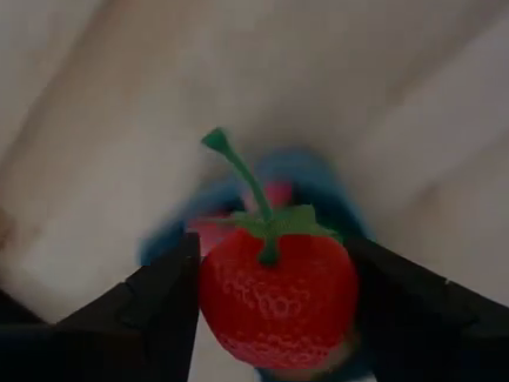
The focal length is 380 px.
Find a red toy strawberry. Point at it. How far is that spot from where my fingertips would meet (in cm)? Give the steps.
Where the fingertips would meet: at (272, 256), depth ≈ 11.0 cm
Red toy strawberry: at (278, 279), depth ≈ 8.4 cm
Forward = object depth - fingertip depth = 8.4 - 11.0 = -2.6 cm
Right of the fingertips ≈ -0.1 cm
Down from the fingertips ≈ 0.1 cm
Total distance = √(forward² + right² + down²) = √((-2.6)² + (-0.1)² + 0.1²) = 2.6 cm
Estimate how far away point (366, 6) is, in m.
0.167
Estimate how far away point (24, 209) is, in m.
0.252
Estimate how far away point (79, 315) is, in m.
0.063
